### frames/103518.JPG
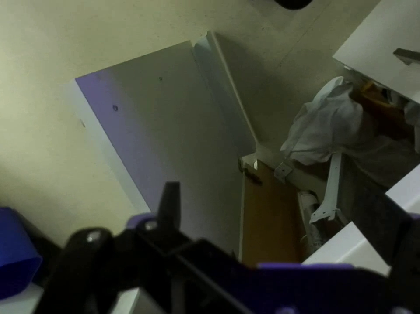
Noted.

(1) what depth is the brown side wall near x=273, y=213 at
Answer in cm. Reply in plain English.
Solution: Estimated at 103.8 cm.
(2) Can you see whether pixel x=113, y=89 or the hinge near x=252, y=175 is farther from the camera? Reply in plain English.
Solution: The hinge near x=252, y=175, by depth.
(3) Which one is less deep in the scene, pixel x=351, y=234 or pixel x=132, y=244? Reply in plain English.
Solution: It's pixel x=132, y=244.
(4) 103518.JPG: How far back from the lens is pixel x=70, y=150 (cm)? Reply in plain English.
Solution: 141.2 cm, roughly.
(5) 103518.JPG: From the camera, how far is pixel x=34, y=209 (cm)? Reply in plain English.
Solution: Roughly 157.2 cm.
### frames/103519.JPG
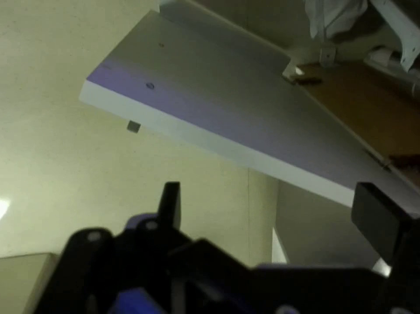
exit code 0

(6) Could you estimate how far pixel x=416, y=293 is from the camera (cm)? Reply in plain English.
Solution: I'd estimate 7.5 cm.
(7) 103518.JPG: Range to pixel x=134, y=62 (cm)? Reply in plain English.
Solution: It's roughly 56.8 cm from the lens.
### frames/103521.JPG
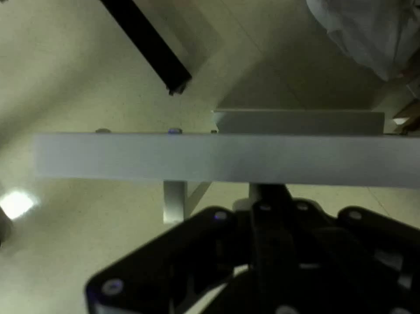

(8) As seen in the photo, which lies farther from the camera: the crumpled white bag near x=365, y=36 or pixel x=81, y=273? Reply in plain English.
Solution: Pixel x=81, y=273 is the farther one.
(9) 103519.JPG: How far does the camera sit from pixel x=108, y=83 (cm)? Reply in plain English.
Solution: I'd estimate 28.8 cm.
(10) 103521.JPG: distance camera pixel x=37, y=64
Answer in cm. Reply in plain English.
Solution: I'd say 100.6 cm.
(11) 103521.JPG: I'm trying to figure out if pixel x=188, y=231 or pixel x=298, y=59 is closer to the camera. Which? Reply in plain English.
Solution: That would be pixel x=188, y=231.
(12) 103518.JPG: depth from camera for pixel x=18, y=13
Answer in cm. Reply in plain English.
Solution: 118.5 cm, roughly.
